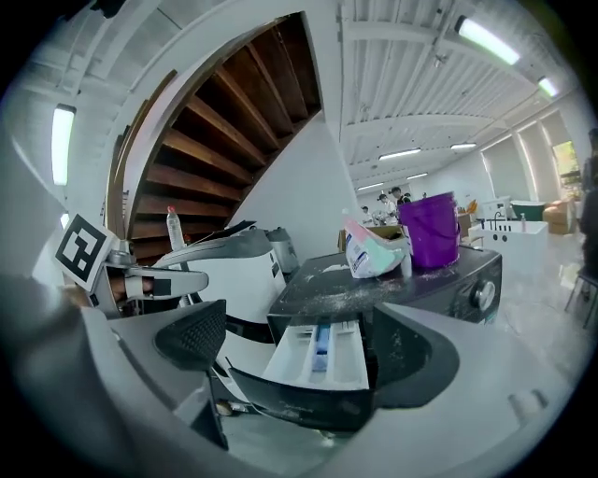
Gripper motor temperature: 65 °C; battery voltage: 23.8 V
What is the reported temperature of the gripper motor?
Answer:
The gripper motor temperature is reported as 65 °C.
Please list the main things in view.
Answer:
Staircase, bucket, washing machine, detergent drawer, bag, bottle, ceiling lights, gripper
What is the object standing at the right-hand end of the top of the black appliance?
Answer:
A purple bucket
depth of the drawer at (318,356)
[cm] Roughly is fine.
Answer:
about 20 cm
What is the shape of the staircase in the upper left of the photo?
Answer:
The staircase is curved.
